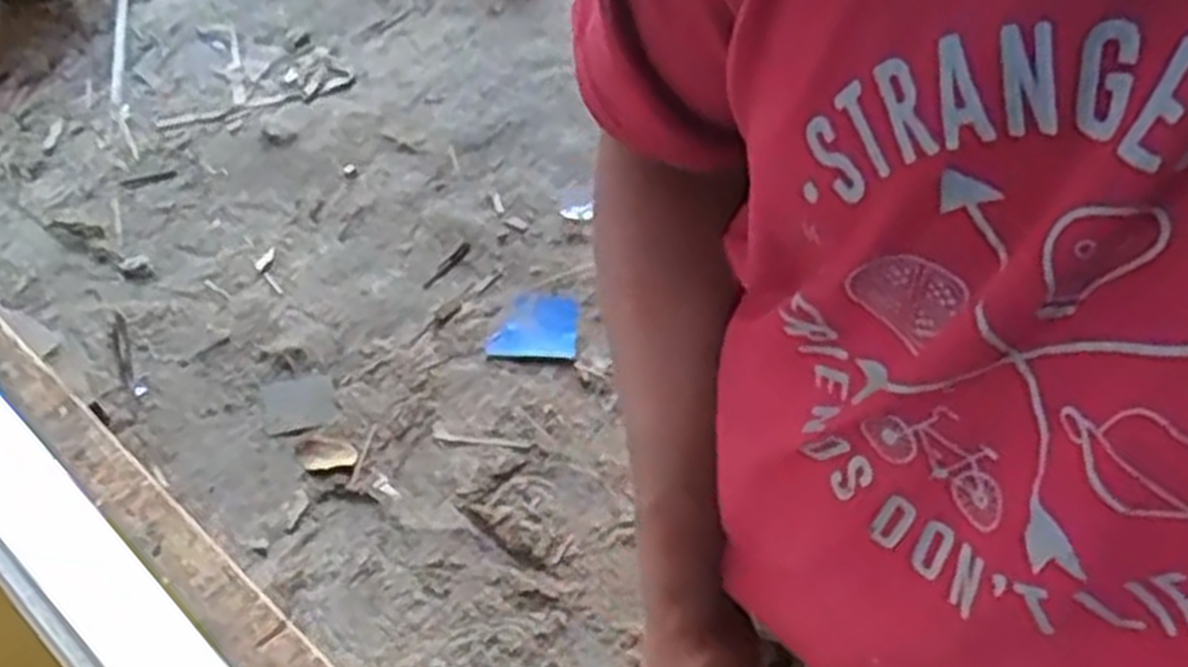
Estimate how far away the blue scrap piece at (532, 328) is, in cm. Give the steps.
Opposite edges: (485, 342), (577, 341)
Physical size ≈ 14.5 cm
Size in pixels = √((577 − 485)² + (342 − 341)²) = 92 px
Focal length ≈ 1040 px
Depth = focal length × physical size ÷ size in pixels = 1040 × 14.5 ÷ 92 = 163.9 cm
